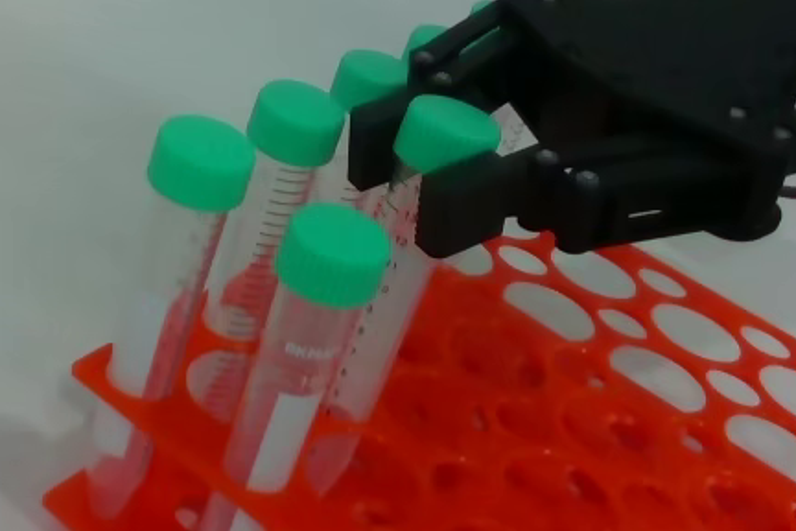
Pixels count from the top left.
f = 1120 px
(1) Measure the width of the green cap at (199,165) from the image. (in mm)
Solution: roughly 19 millimetres
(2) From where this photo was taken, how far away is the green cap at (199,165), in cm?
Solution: roughly 21.5 centimetres
